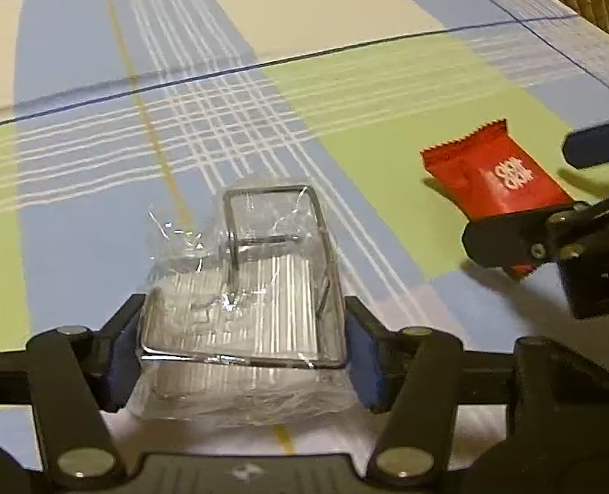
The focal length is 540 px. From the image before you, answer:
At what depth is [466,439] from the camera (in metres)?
0.161

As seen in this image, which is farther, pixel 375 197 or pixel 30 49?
pixel 30 49

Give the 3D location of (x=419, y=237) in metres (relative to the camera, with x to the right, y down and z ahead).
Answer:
(0.048, -0.003, 0.223)

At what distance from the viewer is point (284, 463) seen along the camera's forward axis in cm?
6.5

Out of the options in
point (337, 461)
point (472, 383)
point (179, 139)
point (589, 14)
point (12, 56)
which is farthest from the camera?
point (589, 14)

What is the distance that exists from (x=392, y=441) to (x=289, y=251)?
0.093 meters

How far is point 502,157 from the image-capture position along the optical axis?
0.222 metres

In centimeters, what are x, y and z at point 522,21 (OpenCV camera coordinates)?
(17.8, -17.2, 38.1)

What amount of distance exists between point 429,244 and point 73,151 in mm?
170

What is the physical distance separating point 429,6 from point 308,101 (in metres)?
0.171

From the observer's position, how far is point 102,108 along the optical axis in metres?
0.267

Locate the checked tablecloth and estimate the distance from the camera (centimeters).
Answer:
(330,18), 35.0 centimeters

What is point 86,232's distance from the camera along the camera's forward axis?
211 millimetres

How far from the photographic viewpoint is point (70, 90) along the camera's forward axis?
0.900ft

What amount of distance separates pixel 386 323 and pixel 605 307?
0.278 ft

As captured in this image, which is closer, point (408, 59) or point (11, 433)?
point (11, 433)

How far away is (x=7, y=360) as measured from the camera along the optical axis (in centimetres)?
9.0

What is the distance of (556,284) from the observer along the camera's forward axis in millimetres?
210
